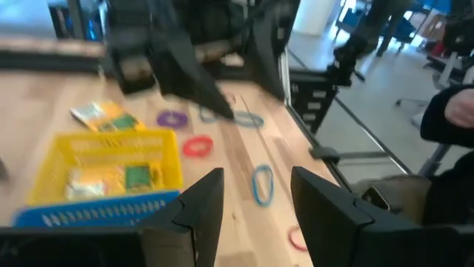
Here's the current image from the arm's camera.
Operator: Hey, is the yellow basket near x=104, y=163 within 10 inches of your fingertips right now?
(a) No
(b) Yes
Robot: a
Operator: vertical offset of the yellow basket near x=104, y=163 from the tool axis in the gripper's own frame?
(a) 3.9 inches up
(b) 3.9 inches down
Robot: b
